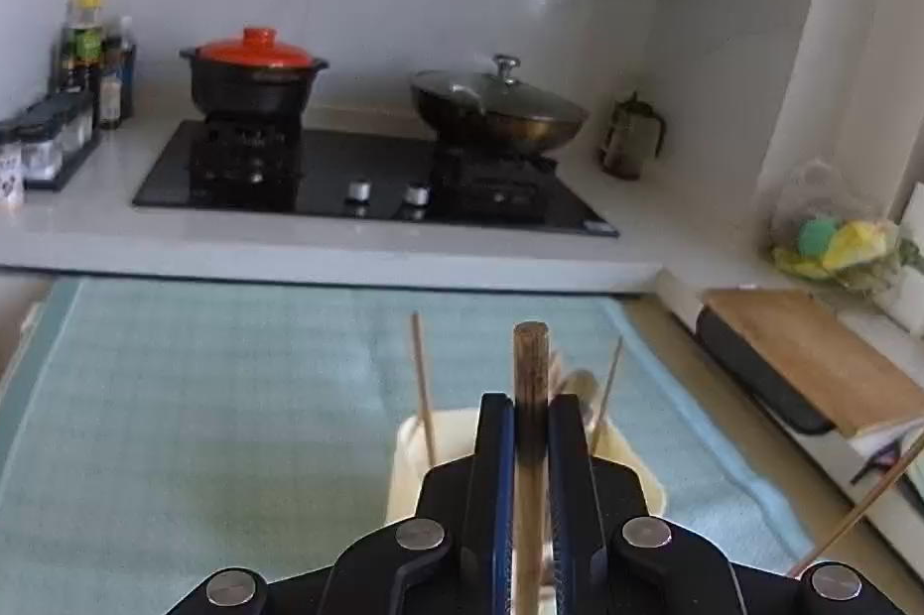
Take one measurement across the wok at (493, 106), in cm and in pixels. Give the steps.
Actual size ≈ 28.4 cm
Edge pixels: (414, 106), (579, 106)
Apparent size = 579 − 414 = 165 px
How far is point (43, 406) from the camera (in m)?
0.429
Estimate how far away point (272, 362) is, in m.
0.594
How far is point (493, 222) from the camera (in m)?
0.925
